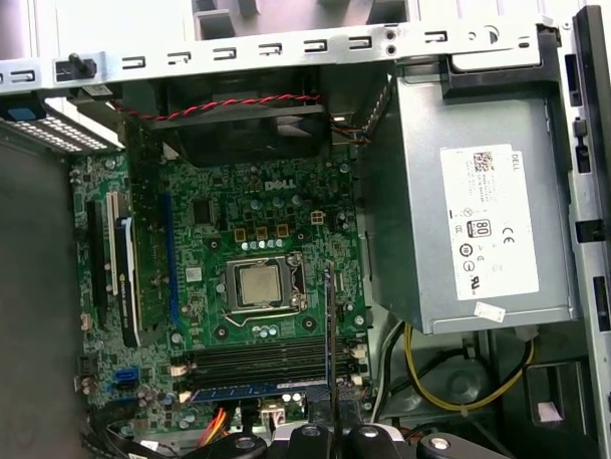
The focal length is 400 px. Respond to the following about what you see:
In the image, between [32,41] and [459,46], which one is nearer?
[459,46]

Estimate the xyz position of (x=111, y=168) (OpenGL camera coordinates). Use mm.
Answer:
(-169, 53, -346)

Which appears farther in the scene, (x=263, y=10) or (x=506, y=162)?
(x=263, y=10)

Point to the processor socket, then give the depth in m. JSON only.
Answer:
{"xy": [259, 286], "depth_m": 0.335}

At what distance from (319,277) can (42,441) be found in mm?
237

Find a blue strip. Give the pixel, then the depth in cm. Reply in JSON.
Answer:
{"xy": [249, 390], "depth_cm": 31.4}

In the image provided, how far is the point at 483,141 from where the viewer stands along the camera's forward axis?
20.7 cm

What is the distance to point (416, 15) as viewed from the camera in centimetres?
37.3

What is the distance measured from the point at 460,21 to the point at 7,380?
0.343 m

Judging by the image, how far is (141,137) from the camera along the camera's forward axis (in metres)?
0.301

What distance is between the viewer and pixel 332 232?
34.4cm

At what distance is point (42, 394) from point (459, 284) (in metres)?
0.297

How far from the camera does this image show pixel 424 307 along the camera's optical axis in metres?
0.201

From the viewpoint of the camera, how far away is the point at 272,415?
0.310 m

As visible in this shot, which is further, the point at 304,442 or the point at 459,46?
the point at 459,46

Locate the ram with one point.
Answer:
[330,329]

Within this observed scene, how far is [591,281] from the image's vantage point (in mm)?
192

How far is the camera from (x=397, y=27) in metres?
0.195

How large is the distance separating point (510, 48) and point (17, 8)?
417 mm

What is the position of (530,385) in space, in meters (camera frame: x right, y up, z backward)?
(0.116, -0.080, -0.201)
